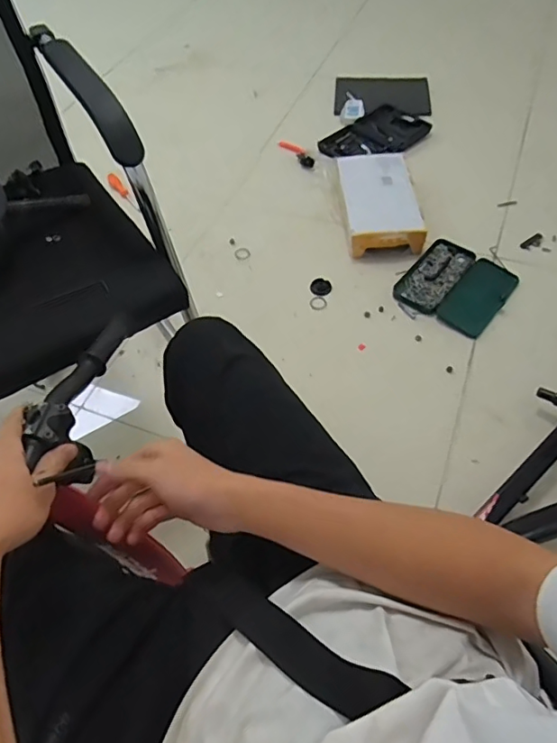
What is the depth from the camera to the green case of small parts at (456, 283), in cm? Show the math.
Opposite edges: (411, 267), (500, 310)
Physical size parallel to the image plane: about 25.8 cm
Size in the image = sqrt((500 - 411)^2 + (310 - 267)^2) = 99 px
Focal length: about 530 px
Depth = focal length * physical size / size in the image = 530 * 25.8 / 99 = 138.1 cm
